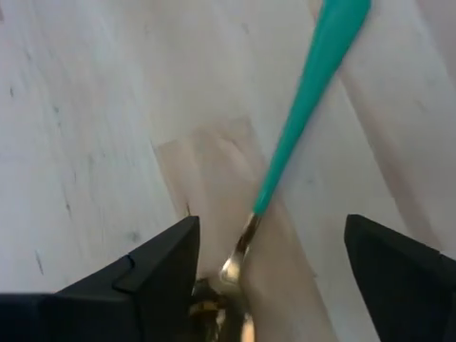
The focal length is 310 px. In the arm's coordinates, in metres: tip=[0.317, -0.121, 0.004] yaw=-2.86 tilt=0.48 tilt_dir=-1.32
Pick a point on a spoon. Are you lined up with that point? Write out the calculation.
Spoon: pixel (220, 314)
Spot straight below the gripper: (269, 225)
Gap right in the picture ≈ -0.019 m
Gap up in the picture ≈ -0.035 m
Picture right, in the arm's axes = (cos(yaw), sin(yaw)) = (cos(-2.86), sin(-2.86)) = (-0.961, -0.278)
Picture up, in the arm's axes = (-sin(yaw), cos(yaw)) = (0.278, -0.961)
Move = gap right * picture right + gap up * picture up = -0.019 * (-0.961, -0.278) + (-0.035) * (0.278, -0.961) = (0.009, 0.039) m
New position = tip + move = (0.317, -0.121) + (0.009, 0.039) = (0.326, -0.082) m
Distance to move = sqrt(0.009^2 + 0.039^2) = 0.040 m
Lined up (within 0.02 m)? 0.040 >= 0.02, so no
